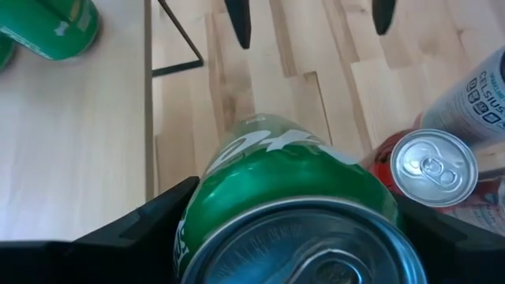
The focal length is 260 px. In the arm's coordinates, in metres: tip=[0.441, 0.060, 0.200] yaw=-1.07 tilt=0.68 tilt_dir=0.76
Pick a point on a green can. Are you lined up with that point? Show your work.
Green can: pixel (292, 214)
Going straight down, the gripper lands at: (278, 189)
Gap right in the image ≈ 0.009 m
Gap up in the image ≈ -0.012 m
Image right, in the arm's axes = (cos(yaw), sin(yaw)) = (cos(-1.07), sin(-1.07)) = (0.480, -0.877)
Image up, in the arm's axes = (-sin(yaw), cos(yaw)) = (0.877, 0.480)
Move = gap right × image right + gap up × image up = 0.009 × (0.480, -0.877) + (-0.012) × (0.877, 0.480) = (-0.006, -0.014) m
Goal = tip + move = (0.441, 0.060) + (-0.006, -0.014) = (0.435, 0.046) m
Length of the move = √((-0.006)² + (-0.014)²) = 0.015 m
Lined up (within 0.02 m)? 0.015 < 0.02, so yes
